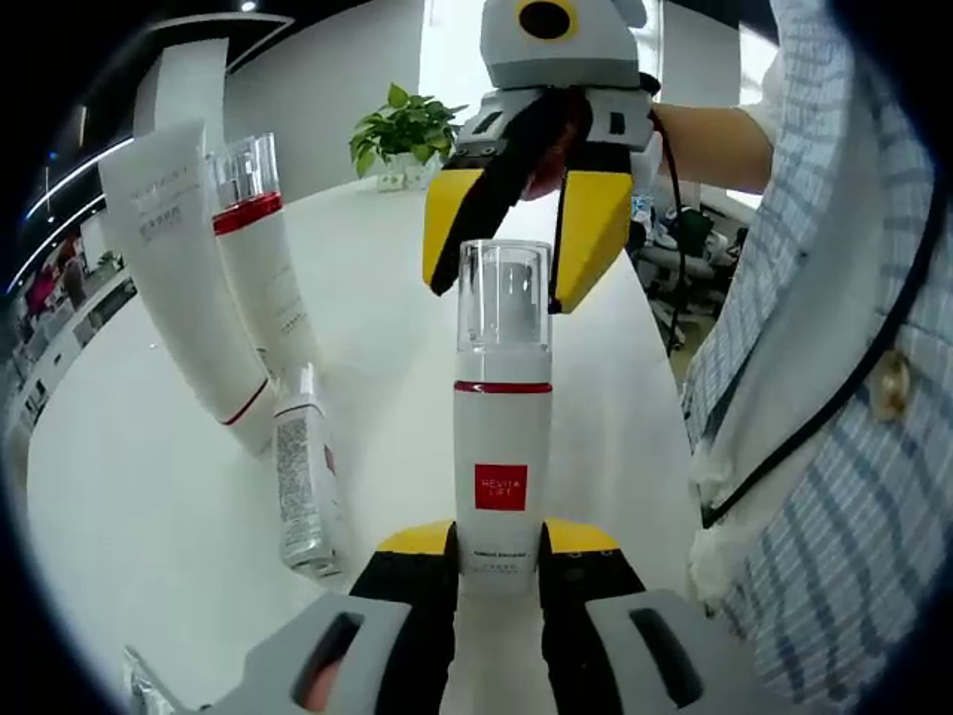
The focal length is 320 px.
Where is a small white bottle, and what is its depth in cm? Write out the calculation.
Location: (504, 358)
Opposite edges: (454, 417), (550, 417)
Apparent size = 550 − 454 = 96 px
Actual size ≈ 2.7 cm
Depth = focal length × actual size / apparent size = 320 × 2.7 / 96 = 9.0 cm
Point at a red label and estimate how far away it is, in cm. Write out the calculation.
Location: (501, 483)
Opposite edges: (475, 487), (526, 487)
Apparent size = 526 − 475 = 51 px
Actual size ≈ 1.5 cm
Depth = focal length × actual size / apparent size = 320 × 1.5 / 51 = 9.4 cm
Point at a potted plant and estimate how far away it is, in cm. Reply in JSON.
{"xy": [411, 130], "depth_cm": 69.3}
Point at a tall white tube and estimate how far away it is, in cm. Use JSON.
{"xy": [236, 379], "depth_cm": 11.8}
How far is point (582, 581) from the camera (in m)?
0.066
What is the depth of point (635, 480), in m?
0.147
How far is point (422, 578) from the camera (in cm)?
6.9
